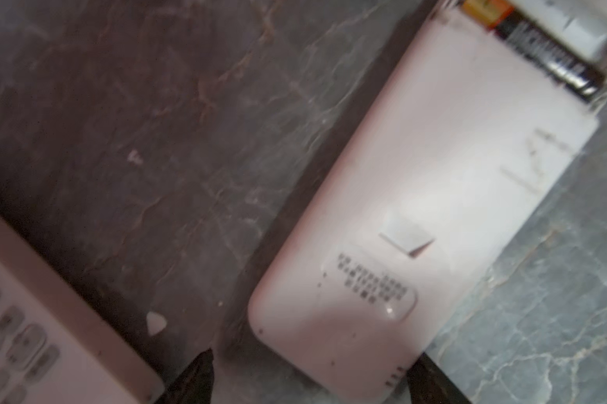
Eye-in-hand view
- Of the battery at (485, 5) or the white remote control at (40, 373), which one would someone be wrong to call the one on the left in this photo?
- The battery
- Picture this frame reflected across its vertical center line. On which side of the white remote control at (40, 373), left or right, does the battery at (485, 5) land?
- Left
